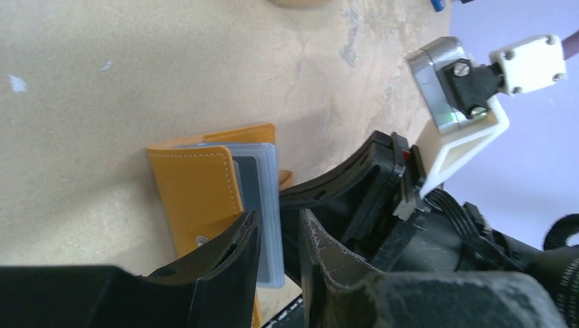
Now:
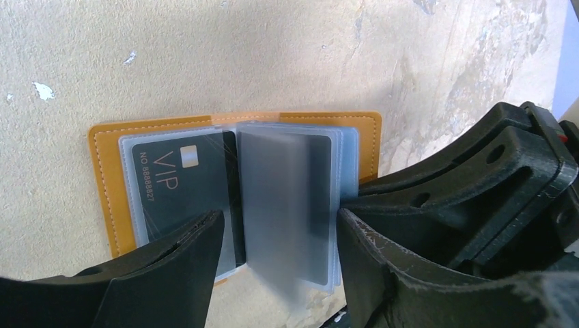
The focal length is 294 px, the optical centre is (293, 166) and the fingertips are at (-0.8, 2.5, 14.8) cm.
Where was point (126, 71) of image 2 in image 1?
[101, 77]
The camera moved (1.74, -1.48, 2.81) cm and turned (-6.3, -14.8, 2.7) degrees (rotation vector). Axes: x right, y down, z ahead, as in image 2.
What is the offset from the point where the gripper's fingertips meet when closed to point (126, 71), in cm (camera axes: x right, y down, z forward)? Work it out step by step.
Same point in image 1: (101, 77)
Lens distortion: small
Without the rotation = (101, 77) rotated by (6.3, 14.8, -2.7) degrees = (187, 61)
Disparity in x = 187 - 126 = 61 px
Pixels from centre = 187 - 293 = -106 px
Depth = (focal length · move right - pixels from centre · move ahead) / disparity = (294 · 1.74 - (-106) · 2.81) / 61 = (511.56 - (-297.86)) / 61 = 809.42 / 61 = 13.3 cm
Right of the camera ≈ -7.7 cm
Down from the camera ≈ -4.4 cm
From the fingertips = (right, down, depth) - fingertips = (-7.7, -4.4, 13.3) - (-0.8, 2.5, 14.8) = (-6.9, -6.9, -1.5) cm
Would the fingertips close on that exact spot? no
